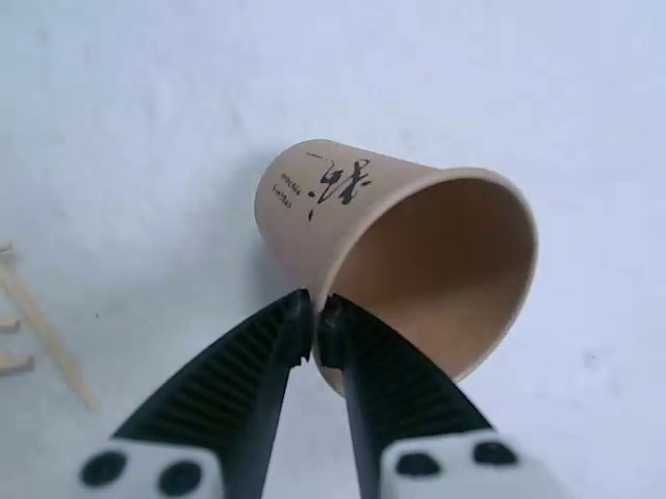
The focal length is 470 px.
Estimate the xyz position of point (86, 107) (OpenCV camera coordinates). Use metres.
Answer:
(-0.119, -0.066, 0.220)

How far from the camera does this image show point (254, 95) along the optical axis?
223 millimetres

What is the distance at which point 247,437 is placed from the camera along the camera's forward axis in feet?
0.28

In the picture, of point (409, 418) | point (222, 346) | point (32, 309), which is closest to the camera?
point (409, 418)

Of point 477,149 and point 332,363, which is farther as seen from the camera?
point 477,149

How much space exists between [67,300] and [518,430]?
0.719 ft

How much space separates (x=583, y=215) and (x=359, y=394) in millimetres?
179

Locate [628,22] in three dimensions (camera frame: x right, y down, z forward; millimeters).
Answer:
(142, -113, 232)

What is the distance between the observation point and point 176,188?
0.22 meters

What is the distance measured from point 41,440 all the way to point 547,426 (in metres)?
0.24

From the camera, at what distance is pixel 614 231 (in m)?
0.23

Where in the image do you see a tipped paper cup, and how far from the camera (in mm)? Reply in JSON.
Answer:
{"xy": [416, 251], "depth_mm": 191}

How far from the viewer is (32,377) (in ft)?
0.71

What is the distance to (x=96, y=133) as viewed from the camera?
219mm

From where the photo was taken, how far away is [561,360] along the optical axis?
0.738 ft

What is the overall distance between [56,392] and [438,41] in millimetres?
243

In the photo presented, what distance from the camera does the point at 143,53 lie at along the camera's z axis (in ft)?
0.73
